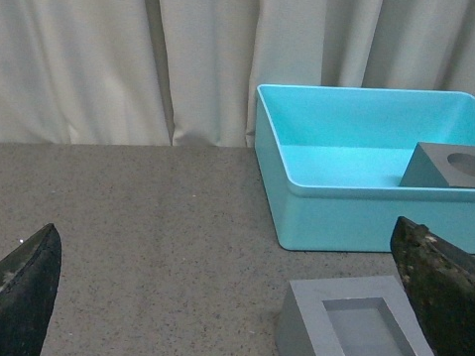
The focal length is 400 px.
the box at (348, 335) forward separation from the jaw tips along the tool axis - 11 cm.
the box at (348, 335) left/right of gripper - Right.
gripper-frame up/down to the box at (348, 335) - Down 20 cm.
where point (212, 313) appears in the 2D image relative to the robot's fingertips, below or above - Below.
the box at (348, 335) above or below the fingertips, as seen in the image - Below.
